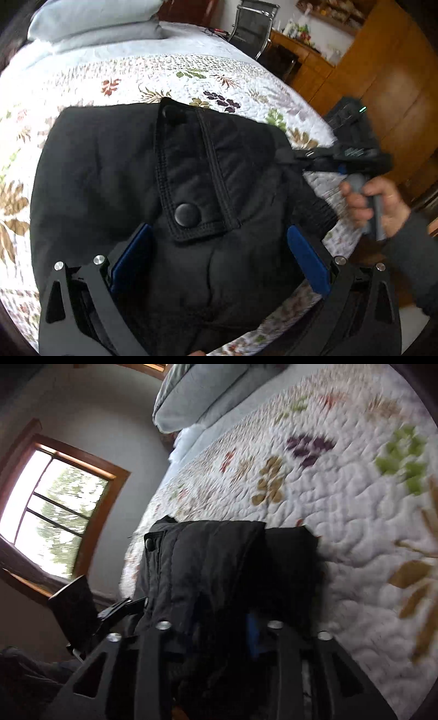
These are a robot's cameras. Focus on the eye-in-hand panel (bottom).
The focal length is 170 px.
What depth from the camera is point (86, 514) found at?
4.383 ft

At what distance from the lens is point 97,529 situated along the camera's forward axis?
136.8 cm

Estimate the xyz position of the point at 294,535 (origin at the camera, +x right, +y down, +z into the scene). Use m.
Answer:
(0.059, -0.012, 0.119)

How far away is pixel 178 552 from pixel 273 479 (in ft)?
0.562

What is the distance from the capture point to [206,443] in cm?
67.4

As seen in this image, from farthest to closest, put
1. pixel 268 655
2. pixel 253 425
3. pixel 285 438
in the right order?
pixel 253 425 → pixel 285 438 → pixel 268 655

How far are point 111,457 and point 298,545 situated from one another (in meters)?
2.099

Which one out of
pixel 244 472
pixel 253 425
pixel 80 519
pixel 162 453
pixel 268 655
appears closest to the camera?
pixel 268 655

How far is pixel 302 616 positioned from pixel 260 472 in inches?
9.03

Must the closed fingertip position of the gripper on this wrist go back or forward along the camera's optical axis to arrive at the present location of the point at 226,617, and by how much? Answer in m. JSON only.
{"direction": "back", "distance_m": 0.022}

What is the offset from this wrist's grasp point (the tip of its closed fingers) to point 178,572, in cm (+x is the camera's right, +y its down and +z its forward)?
(-3.5, -1.9, 1.1)

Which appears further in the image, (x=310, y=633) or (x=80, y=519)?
(x=80, y=519)

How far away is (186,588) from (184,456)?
1.055m

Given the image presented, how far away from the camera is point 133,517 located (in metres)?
1.591

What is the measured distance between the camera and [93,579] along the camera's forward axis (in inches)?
51.79

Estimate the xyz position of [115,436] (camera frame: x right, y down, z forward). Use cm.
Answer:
(-124.2, -139.2, 139.6)

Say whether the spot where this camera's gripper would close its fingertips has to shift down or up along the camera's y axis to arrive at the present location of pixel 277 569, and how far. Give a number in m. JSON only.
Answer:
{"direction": "up", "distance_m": 0.024}

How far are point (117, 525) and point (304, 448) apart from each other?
5.703 feet

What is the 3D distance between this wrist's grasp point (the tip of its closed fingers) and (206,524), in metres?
0.067

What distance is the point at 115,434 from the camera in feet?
4.573

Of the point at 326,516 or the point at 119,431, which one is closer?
the point at 326,516

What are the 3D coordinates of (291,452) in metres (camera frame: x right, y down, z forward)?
(0.111, -0.150, 0.206)

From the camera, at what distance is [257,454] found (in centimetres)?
28.2

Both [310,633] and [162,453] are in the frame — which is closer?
[310,633]

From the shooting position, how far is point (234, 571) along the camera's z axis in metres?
0.108

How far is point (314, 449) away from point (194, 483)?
0.415 m

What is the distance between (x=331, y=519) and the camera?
132 millimetres
